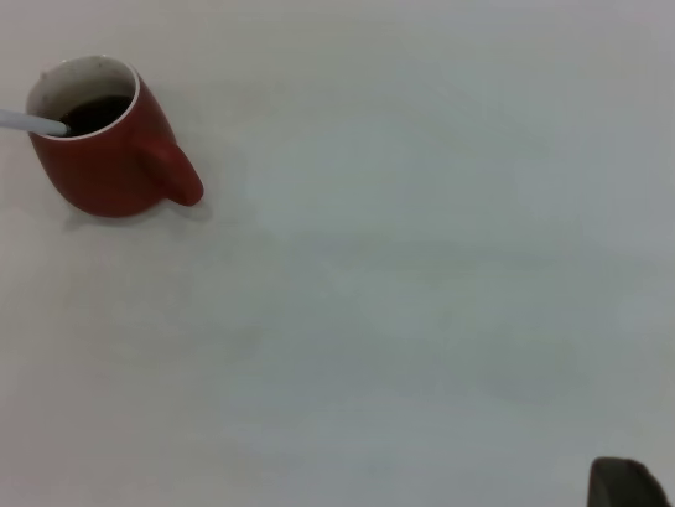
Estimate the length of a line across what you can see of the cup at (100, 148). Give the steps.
Real span: about 9.3 cm
Edges: (48, 177), (163, 114)
Span in the image = sqrt((163 - 48)^2 + (177 - 114)^2) = 131 px
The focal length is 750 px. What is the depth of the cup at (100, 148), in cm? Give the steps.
Distance from the camera = focal length * real span / span in the image = 750 * 9.3 / 131 = 53.2 cm
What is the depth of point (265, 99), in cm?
63.5
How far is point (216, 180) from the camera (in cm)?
59.5
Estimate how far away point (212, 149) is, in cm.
61.0
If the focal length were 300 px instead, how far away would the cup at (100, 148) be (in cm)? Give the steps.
Distance from the camera = focal length * real span / span in the image = 300 * 9.3 / 131 = 21.3 cm
